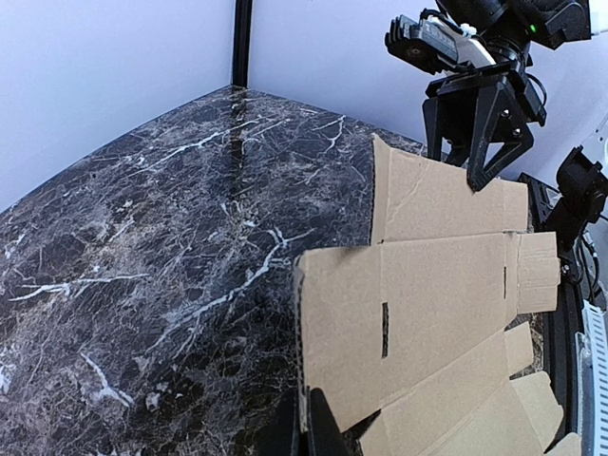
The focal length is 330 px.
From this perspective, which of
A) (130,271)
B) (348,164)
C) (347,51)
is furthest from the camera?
(347,51)

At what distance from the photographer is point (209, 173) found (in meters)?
0.446

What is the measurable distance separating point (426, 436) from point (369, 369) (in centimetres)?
8.4

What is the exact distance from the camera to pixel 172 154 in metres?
0.475

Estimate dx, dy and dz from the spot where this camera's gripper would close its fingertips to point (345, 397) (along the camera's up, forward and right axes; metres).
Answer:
(-0.020, 0.038, 0.019)

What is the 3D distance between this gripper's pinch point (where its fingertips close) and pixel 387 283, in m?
0.077

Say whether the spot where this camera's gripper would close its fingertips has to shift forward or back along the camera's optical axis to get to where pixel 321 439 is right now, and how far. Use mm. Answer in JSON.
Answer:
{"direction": "back", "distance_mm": 29}

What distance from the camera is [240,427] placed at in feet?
0.705

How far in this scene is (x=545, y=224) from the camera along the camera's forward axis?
0.428 meters

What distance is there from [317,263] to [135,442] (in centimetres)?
20.9

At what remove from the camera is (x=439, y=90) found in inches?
9.90

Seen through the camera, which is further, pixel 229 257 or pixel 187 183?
pixel 187 183

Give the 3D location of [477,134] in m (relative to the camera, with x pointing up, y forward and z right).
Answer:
(0.068, 0.202, 0.130)

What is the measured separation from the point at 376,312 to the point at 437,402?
0.300 ft

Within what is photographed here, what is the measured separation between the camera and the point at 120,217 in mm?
363

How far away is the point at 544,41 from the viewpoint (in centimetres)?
21.1

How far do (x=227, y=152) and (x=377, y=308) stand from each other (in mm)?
409

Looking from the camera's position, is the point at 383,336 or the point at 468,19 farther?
the point at 468,19

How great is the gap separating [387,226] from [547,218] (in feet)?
1.521

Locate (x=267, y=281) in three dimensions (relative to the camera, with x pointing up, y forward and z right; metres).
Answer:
(-0.052, 0.321, -0.028)

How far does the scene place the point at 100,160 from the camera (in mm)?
450

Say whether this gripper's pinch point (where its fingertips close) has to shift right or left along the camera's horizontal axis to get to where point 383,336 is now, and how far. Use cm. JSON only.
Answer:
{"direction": "right", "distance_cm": 3.9}

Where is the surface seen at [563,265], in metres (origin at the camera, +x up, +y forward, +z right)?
(-0.054, 0.372, 0.402)

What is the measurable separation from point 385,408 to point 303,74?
73.9cm

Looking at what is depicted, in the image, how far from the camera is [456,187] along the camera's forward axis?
0.621ft

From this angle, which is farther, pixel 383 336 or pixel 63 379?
pixel 63 379

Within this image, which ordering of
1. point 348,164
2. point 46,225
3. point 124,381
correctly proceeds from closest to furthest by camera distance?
point 124,381, point 46,225, point 348,164
